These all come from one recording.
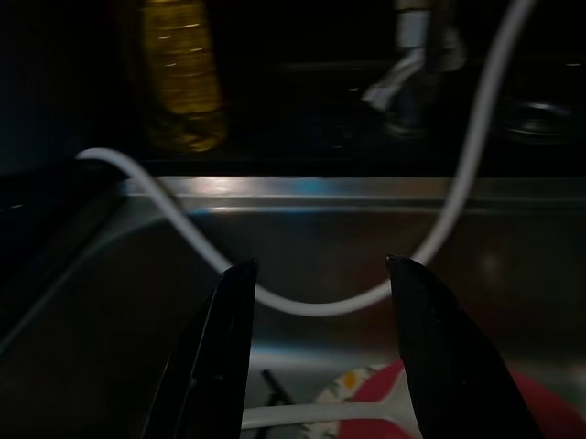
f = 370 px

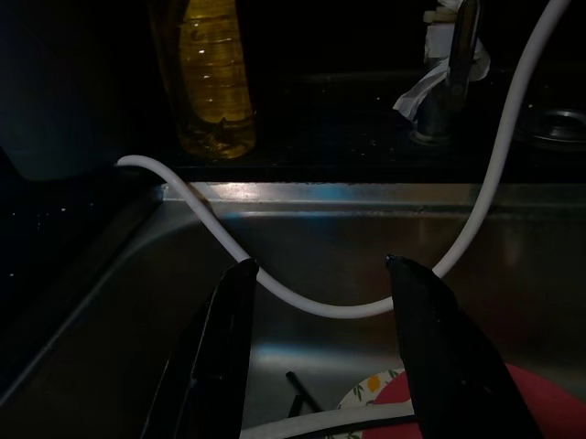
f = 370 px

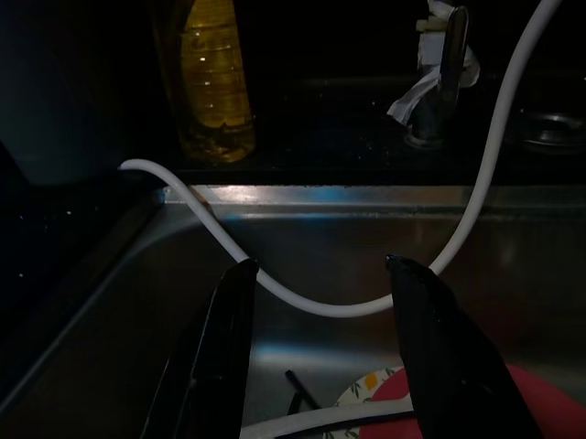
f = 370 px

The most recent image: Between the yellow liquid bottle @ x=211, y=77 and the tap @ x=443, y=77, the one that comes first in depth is the tap.
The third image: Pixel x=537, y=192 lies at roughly 28.8 cm from the camera.
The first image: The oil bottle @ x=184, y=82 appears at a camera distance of 30.4 cm.
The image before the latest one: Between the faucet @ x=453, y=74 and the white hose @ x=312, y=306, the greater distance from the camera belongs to the white hose.
